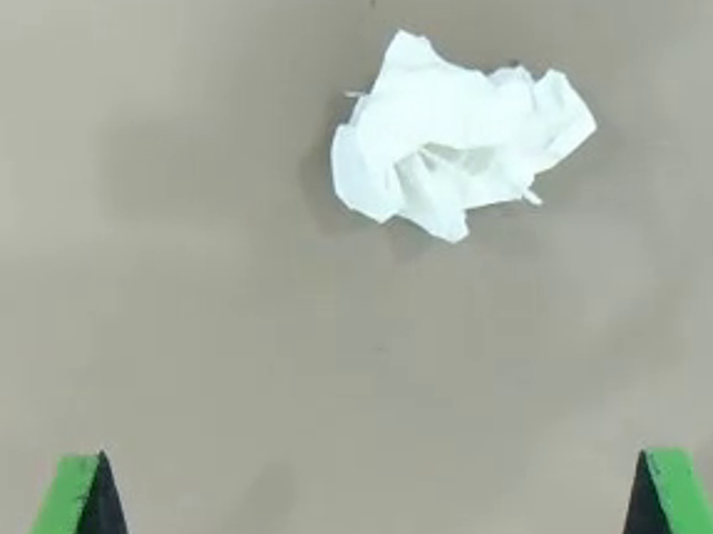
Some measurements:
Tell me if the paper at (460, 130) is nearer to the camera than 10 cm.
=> Nope
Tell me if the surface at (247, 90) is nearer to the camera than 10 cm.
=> Nope
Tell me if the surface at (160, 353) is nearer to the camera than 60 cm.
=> Yep
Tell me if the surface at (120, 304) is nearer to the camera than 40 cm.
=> Yep
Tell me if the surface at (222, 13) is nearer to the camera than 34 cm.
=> Yep
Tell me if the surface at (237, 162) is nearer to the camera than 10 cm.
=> Nope
